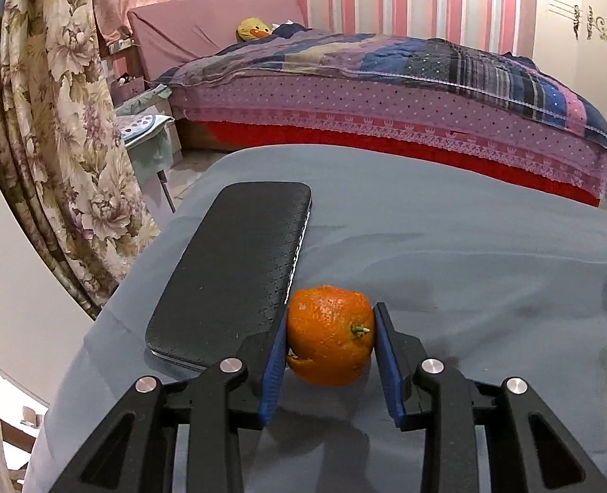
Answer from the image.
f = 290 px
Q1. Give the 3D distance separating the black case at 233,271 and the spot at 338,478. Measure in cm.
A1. 12.8

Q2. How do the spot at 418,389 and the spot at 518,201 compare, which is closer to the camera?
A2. spot at 418,389

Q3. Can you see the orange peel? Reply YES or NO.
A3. YES

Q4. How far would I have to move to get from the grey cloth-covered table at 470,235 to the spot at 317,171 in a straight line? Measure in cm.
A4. 14.2

